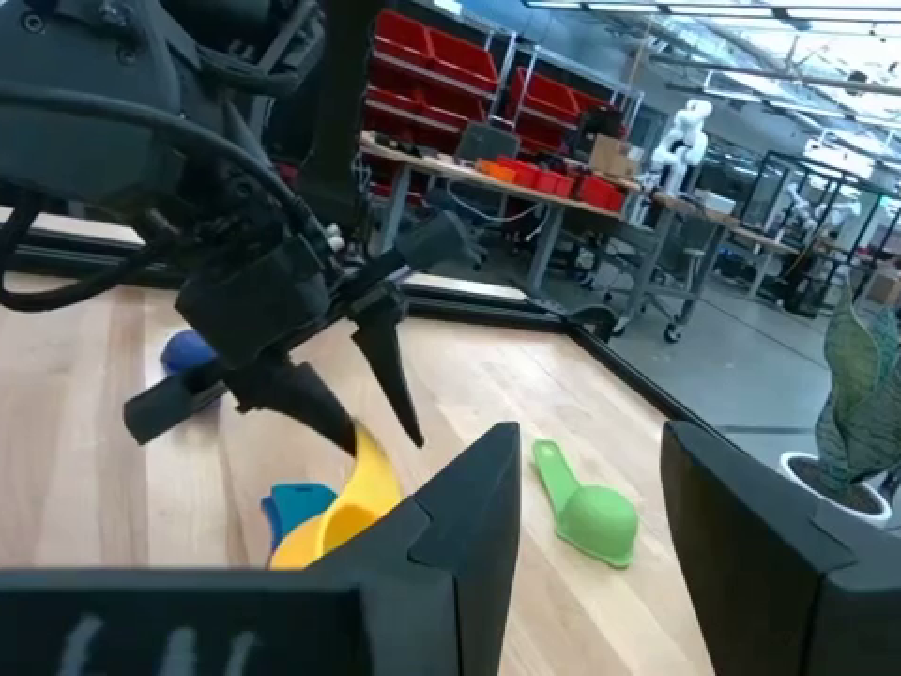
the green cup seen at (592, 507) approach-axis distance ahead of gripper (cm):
27
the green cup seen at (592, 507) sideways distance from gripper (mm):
right by 34
